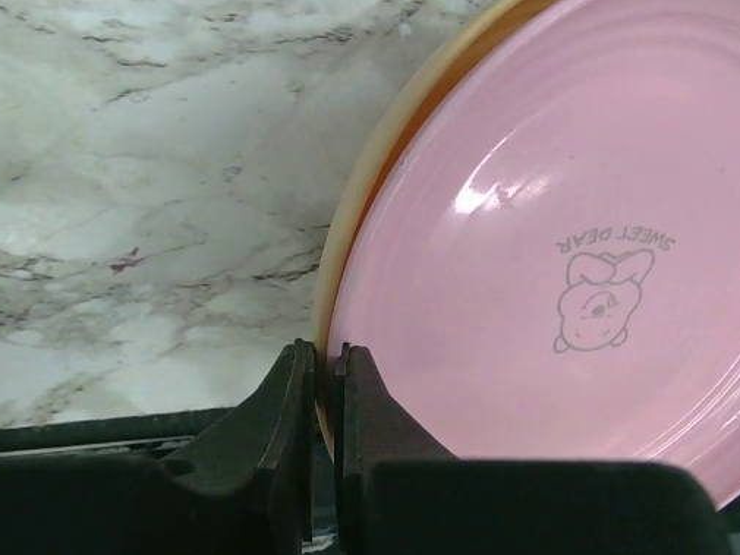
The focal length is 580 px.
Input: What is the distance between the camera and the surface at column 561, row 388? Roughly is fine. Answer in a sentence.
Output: Relative to the camera, the surface at column 561, row 388 sits at a depth of 20 cm.
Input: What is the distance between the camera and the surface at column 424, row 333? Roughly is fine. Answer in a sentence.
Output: Relative to the camera, the surface at column 424, row 333 sits at a depth of 17 cm.
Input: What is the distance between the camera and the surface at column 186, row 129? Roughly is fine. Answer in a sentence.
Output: Relative to the camera, the surface at column 186, row 129 sits at a depth of 23 cm.
